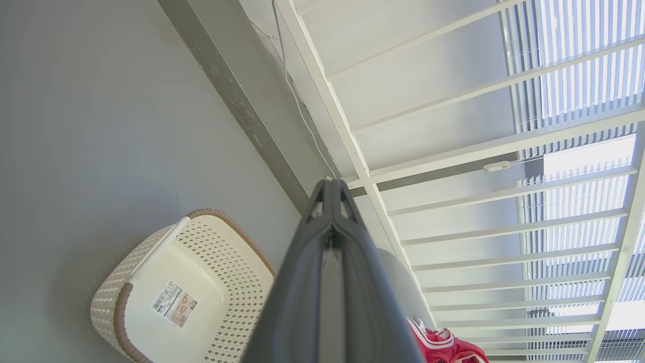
Q: If you measured from the camera, would pixel (563, 89) or pixel (469, 213) be closer?
A: pixel (563, 89)
Q: Is pixel (201, 130) nearer to the camera than pixel (346, 37), or the other way round?
A: pixel (201, 130)
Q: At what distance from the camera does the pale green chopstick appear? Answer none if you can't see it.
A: none
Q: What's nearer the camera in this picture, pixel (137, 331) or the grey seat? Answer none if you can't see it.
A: none
